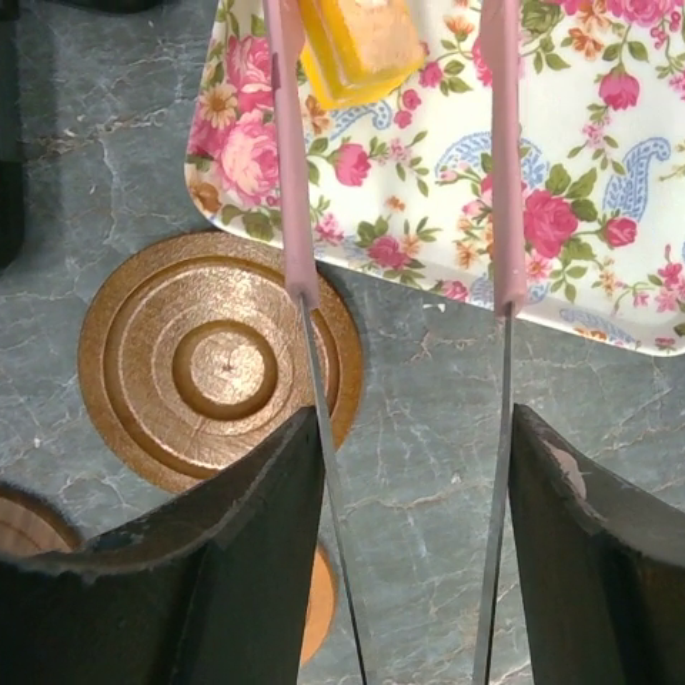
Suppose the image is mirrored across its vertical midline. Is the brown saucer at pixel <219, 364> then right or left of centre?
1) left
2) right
2)
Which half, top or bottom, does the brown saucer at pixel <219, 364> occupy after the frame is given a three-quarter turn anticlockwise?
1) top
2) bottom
1)
